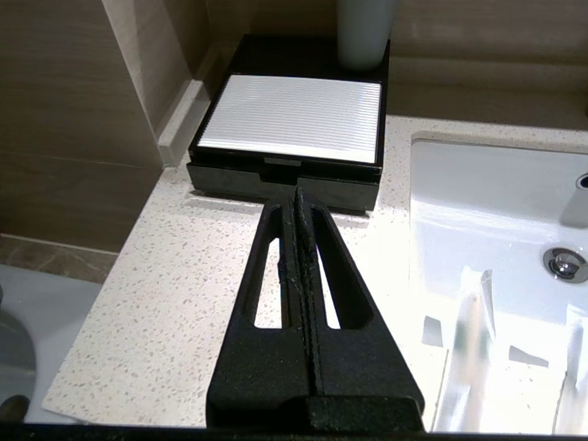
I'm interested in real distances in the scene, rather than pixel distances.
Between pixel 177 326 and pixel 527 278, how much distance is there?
0.474 m

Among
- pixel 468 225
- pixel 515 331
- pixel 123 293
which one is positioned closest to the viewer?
pixel 123 293

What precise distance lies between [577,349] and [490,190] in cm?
28.6

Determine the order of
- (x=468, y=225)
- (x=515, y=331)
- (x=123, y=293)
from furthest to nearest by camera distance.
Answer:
(x=468, y=225) → (x=515, y=331) → (x=123, y=293)

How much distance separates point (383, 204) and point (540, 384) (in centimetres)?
22.7

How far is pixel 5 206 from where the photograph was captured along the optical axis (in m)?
0.685

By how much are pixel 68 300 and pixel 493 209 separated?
0.701m

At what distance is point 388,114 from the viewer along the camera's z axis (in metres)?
0.578

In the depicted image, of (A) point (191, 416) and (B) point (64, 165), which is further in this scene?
(B) point (64, 165)

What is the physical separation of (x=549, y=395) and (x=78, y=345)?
1.379ft

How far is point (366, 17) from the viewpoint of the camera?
0.486 m

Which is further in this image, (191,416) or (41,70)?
(41,70)

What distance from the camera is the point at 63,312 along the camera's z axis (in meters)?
0.647

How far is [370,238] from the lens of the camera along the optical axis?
1.464 feet

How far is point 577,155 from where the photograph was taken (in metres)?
0.533

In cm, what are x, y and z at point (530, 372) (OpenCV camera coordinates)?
(20.0, 13.0, 35.6)

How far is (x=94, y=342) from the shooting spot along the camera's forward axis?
0.374 metres

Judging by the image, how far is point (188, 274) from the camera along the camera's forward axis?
0.418m

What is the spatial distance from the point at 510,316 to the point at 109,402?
0.492 metres

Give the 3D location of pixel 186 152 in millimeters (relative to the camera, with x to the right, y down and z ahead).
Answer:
(-147, -92, 535)

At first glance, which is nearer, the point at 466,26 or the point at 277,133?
the point at 277,133

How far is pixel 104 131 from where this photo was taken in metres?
0.486

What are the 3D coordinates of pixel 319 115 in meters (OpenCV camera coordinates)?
(0.028, -0.123, 0.473)
